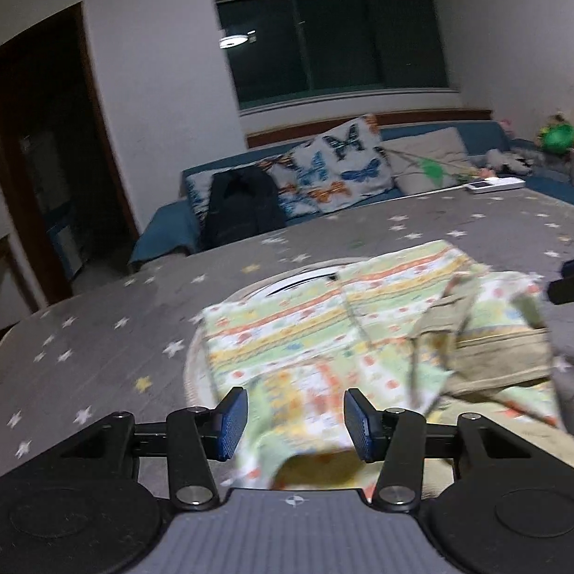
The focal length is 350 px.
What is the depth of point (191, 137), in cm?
177.8
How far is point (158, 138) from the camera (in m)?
1.726
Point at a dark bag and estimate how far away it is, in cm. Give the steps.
Pixel: (243, 198)
Opposite edges: (207, 213), (277, 192)
Apparent span = √((277 - 207)² + (213 - 192)²) = 73 px
Physical span ≈ 31.2 cm
Distance from the camera = focal length · physical span / apparent span = 350 · 31.2 / 73 = 149.6 cm
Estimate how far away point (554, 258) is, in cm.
37.3
